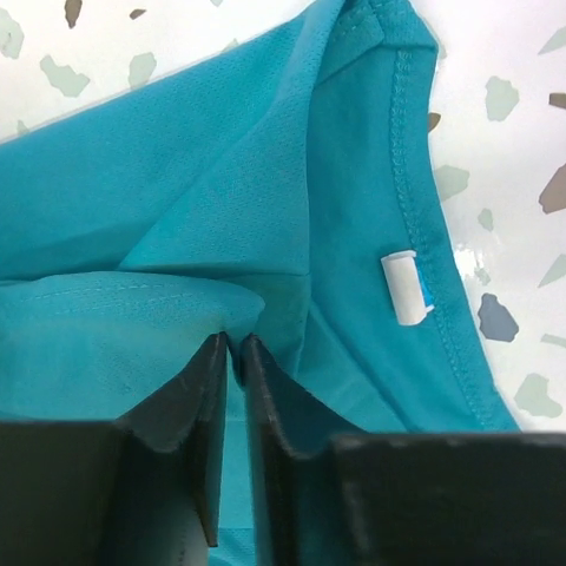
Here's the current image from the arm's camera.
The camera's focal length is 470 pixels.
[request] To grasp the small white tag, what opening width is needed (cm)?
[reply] 1.1 cm.
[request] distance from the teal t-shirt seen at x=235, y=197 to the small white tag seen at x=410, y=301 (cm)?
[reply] 7.3 cm.
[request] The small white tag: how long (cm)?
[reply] 2.7 cm.
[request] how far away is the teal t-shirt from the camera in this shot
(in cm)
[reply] 15.0 cm.
